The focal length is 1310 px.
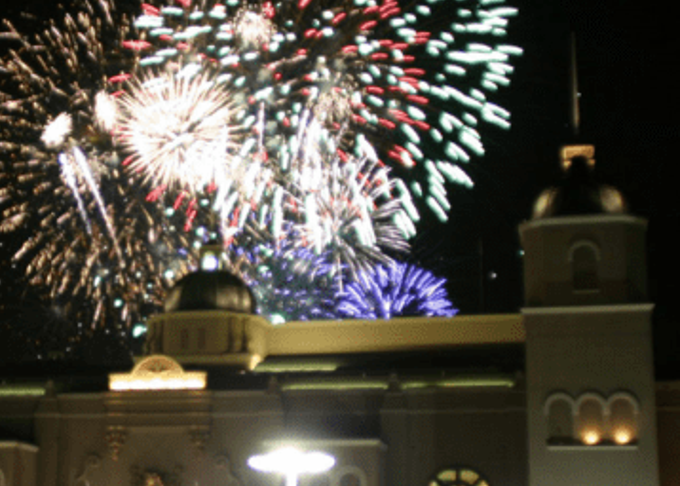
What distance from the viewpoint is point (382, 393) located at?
63.3m

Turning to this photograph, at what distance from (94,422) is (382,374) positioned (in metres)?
14.9

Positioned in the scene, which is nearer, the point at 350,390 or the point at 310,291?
the point at 350,390

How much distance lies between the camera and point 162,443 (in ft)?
212

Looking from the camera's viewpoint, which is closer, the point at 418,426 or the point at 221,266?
the point at 418,426

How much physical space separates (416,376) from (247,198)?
39.8ft

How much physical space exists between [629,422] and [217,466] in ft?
63.8

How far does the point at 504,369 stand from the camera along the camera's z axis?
213ft

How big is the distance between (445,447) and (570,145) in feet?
51.3

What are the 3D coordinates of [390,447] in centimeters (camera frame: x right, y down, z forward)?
(238, 966, 6214)

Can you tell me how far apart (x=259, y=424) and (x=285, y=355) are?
1051 centimetres

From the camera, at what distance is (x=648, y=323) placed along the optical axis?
197 ft

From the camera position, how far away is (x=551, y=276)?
61.3 meters

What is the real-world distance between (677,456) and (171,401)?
947 inches

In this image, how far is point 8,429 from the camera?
66345mm

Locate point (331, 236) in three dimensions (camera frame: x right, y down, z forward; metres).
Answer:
(-0.44, -0.32, 65.47)

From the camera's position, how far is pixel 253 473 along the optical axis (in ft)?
207

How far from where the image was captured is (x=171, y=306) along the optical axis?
241ft

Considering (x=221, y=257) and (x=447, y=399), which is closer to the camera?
(x=447, y=399)

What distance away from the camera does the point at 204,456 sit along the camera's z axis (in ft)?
209

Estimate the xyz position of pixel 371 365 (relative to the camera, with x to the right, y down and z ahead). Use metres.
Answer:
(1.63, 6.43, 68.93)
